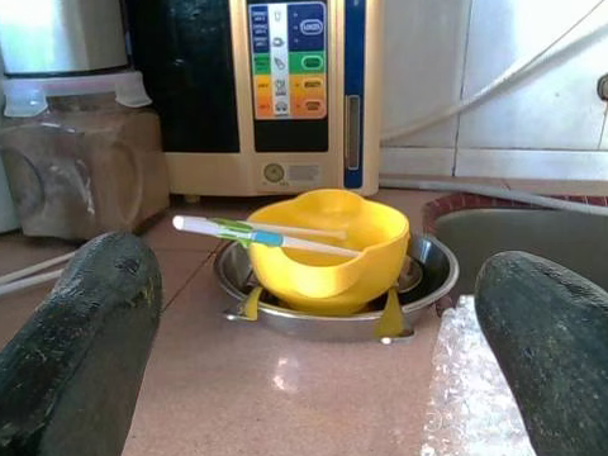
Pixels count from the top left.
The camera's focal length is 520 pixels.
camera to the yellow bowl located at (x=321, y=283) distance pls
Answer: 28.5 cm from the camera.
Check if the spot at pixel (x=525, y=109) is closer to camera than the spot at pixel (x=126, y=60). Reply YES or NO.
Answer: NO
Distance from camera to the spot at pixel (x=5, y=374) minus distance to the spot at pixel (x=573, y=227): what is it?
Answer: My estimate is -50.1 cm.
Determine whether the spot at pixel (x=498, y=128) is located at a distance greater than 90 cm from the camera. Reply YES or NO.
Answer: NO
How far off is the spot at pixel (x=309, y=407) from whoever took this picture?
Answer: Approximately 25.6 cm.
